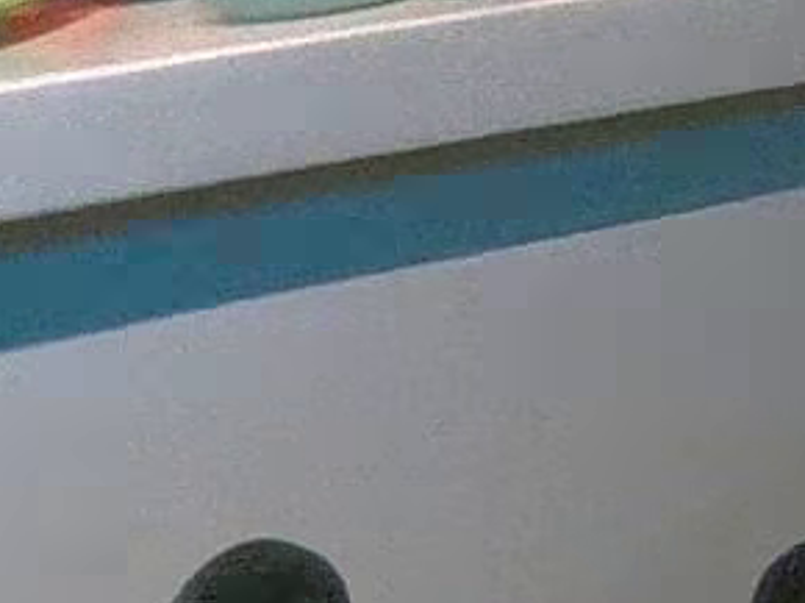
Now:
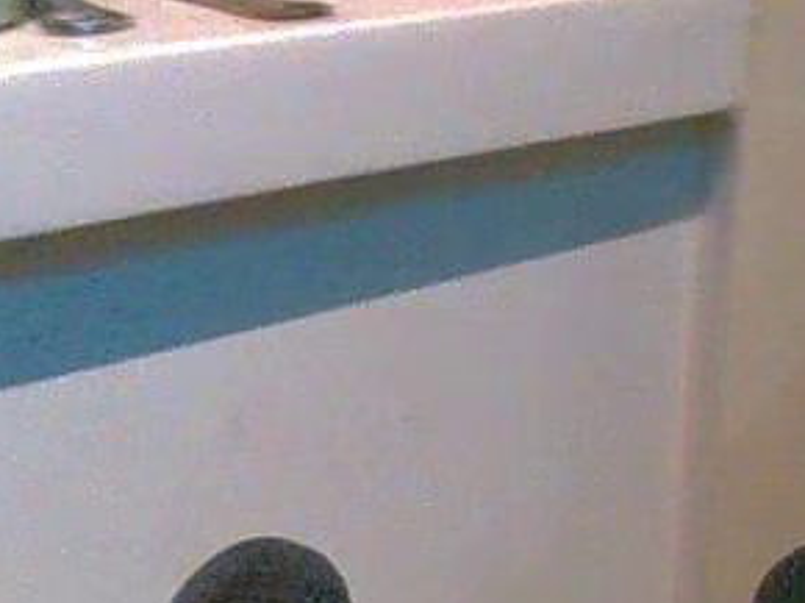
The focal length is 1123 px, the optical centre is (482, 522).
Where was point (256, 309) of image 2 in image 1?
[586, 215]
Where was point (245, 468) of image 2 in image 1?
[566, 347]
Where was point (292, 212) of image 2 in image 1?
[621, 136]
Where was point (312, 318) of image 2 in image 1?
[630, 225]
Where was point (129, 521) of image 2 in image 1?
[473, 382]
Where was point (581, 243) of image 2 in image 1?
out of view
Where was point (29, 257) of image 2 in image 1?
[422, 165]
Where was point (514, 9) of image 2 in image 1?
out of view
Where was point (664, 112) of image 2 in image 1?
out of view
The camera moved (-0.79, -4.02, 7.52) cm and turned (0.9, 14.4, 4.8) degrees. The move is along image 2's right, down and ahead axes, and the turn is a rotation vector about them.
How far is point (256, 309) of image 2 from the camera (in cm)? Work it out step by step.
Same point in image 1: (586, 215)
Lens distortion: small
Without the rotation = (586, 215) rotated by (-0.9, -14.4, -4.8) degrees = (277, 235)
Parallax in y = 235 - 309 = -74 px
Pixels from centre = 235 - 522 = -287 px
Depth = (focal length × move down - pixels from centre × move ahead) / parallax = (1123 × (-4.02) - (-287) × 7.52) / (-74) = (-4514.46 - (-2158.24)) / (-74) = -2356.22 / (-74) = 31.8 cm
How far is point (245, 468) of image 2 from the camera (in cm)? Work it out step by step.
Same point in image 1: (566, 347)
Lens distortion: small
Without the rotation = (566, 347) rotated by (-0.9, -14.4, -4.8) degrees = (267, 368)
Parallax in y = 368 - 468 = -100 px
Pixels from centre = 368 - 522 = -154 px
Depth = (focal length × move down - pixels from centre × move ahead) / parallax = (1123 × (-4.02) - (-154) × 7.52) / (-100) = (-4514.46 - (-1158.08)) / (-100) = -3356.38 / (-100) = 33.6 cm
